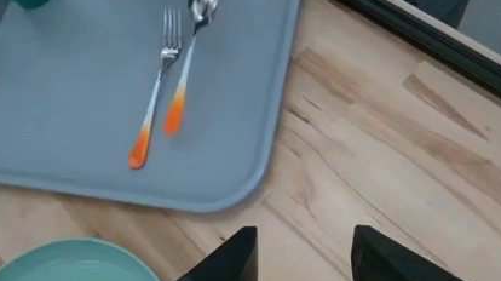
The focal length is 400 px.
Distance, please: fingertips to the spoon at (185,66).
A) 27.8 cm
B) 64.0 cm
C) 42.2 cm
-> C
